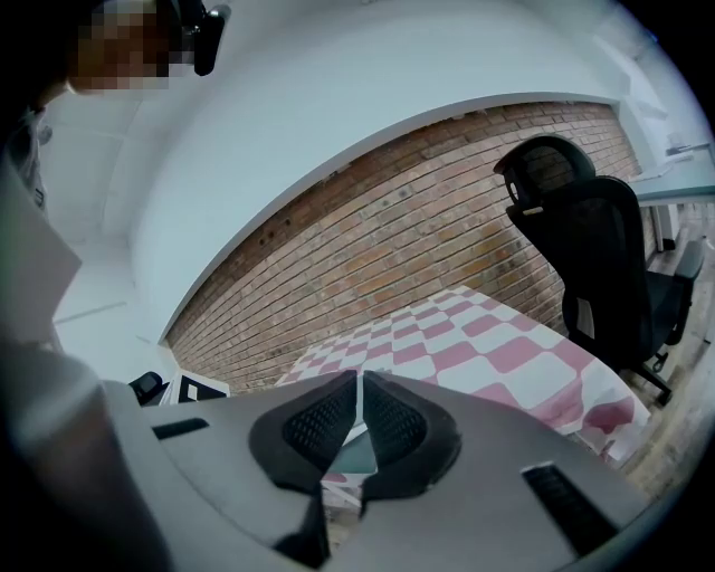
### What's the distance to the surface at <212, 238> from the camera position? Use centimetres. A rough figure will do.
~74 cm

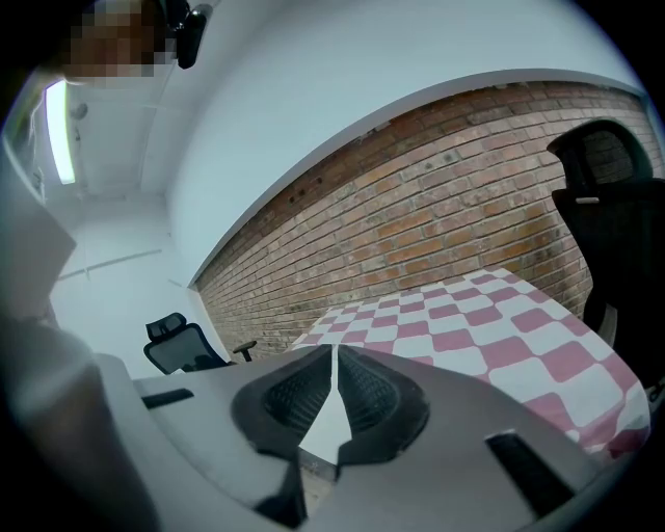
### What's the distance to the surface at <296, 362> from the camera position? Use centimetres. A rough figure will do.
~8 cm

